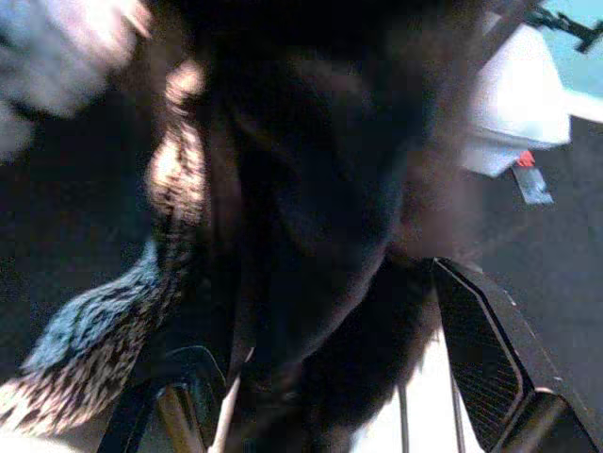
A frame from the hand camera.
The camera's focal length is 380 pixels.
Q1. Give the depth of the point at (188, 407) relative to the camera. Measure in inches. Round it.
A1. 3in.

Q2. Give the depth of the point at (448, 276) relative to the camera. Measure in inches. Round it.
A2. 4in.

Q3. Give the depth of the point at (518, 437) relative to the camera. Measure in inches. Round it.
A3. 3in.

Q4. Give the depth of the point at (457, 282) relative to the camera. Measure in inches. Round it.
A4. 4in.

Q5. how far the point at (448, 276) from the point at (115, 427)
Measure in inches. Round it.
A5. 3in.

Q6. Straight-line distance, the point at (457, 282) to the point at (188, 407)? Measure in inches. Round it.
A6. 3in.

